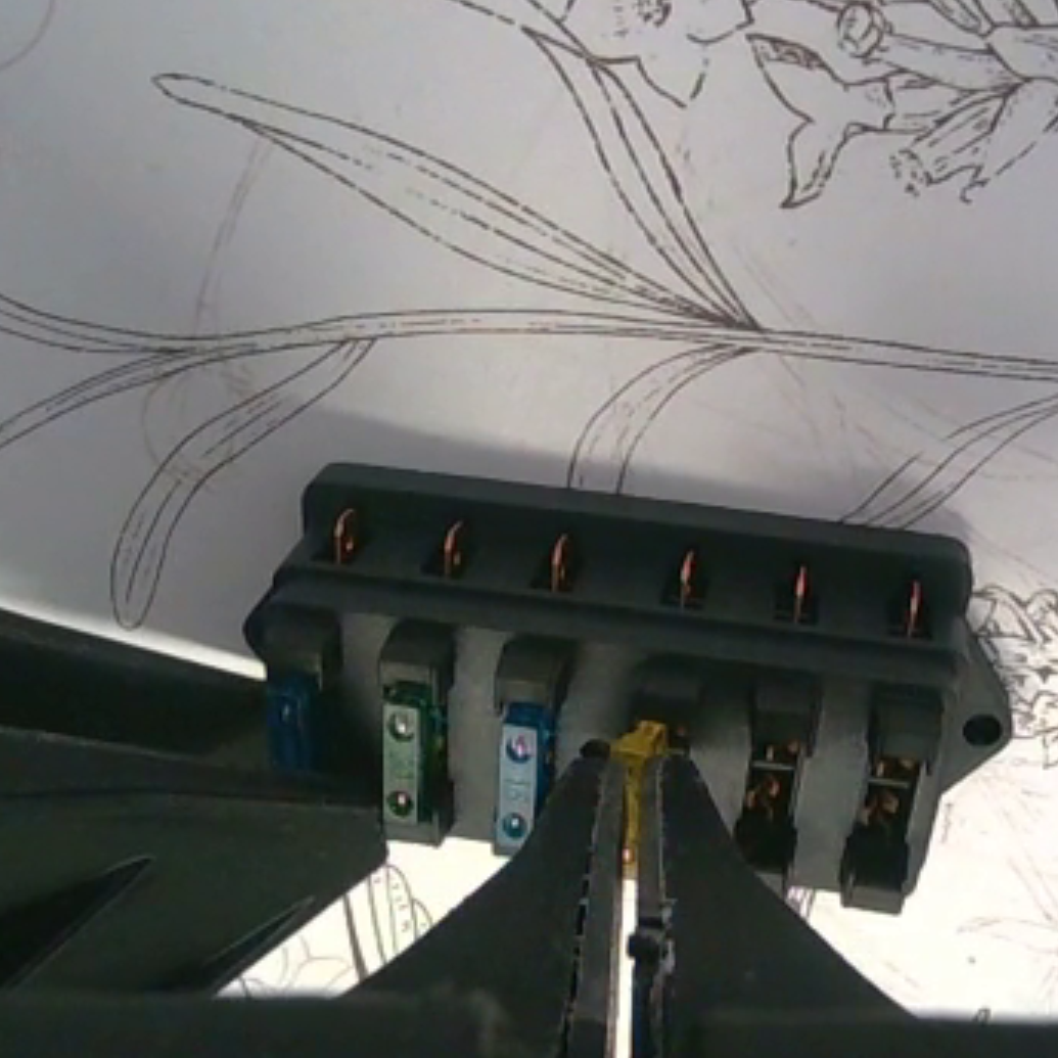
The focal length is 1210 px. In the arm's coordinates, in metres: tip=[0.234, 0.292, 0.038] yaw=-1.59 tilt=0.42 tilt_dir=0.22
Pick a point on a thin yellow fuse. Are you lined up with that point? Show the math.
Thin yellow fuse: pixel (645, 743)
Going straight down, the gripper lands at: (611, 735)
Gap right in the picture ≈ 0.005 m
Gap up in the picture ≈ 0.005 m
Picture right, in the arm's axes = (cos(yaw), sin(yaw)) = (cos(-1.59), sin(-1.59)) = (-0.019, -1.000)
Picture up, in the arm's axes = (-sin(yaw), cos(yaw)) = (1.000, -0.019)
Move = gap right × picture right + gap up × picture up = 0.005 × (-0.019, -1.000) + 0.005 × (1.000, -0.019) = (0.005, -0.005) m
Goal = tip + move = (0.234, 0.292) + (0.005, -0.005) = (0.239, 0.287) m
Distance to move = √(0.005² + (-0.005)²) = 0.007 m
Lined up (within 0.02 m)? 0.007 < 0.02, so yes
